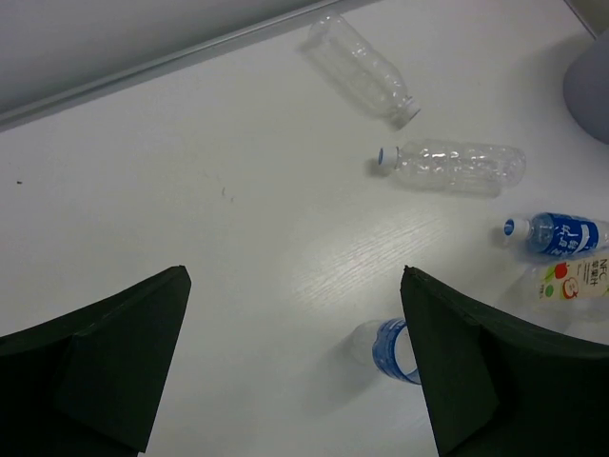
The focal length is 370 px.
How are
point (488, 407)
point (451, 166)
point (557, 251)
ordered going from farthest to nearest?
point (451, 166) → point (557, 251) → point (488, 407)

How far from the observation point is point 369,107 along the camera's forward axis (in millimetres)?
599

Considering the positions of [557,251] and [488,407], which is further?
[557,251]

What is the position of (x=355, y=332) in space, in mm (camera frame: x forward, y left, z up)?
(504, -64, -140)

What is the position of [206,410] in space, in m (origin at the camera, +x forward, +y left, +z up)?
(0.459, 0.125, -0.226)

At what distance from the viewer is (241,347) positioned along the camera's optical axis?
0.483 m

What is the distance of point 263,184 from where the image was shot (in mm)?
546

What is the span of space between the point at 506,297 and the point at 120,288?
54.0 cm

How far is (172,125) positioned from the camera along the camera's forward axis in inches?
21.78

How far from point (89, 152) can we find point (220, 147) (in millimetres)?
184

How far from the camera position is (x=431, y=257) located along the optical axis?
1.788ft

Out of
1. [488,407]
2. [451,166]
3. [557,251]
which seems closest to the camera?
[488,407]

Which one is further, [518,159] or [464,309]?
[518,159]

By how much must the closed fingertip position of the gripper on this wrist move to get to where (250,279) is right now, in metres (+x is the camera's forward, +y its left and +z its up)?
(0.359, 0.071, -0.050)

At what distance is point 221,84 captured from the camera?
0.579 metres

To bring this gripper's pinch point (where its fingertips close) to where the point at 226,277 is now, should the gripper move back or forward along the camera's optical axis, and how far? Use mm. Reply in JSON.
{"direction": "forward", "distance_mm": 356}

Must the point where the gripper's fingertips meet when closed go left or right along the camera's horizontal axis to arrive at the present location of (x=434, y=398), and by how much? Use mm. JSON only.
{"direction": "right", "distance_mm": 45}

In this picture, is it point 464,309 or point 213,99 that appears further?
point 213,99

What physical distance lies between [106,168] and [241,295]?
26.6cm

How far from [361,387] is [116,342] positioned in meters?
0.445

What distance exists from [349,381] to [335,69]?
0.475m

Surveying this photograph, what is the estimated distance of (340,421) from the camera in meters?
0.473

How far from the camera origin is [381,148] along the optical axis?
58.2 cm

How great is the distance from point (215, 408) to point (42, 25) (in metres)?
0.545

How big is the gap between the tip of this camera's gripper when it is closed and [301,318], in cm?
36.7

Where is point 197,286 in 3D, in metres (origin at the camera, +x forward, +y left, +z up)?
(0.498, 0.148, -0.077)

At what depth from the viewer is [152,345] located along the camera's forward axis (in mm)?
117
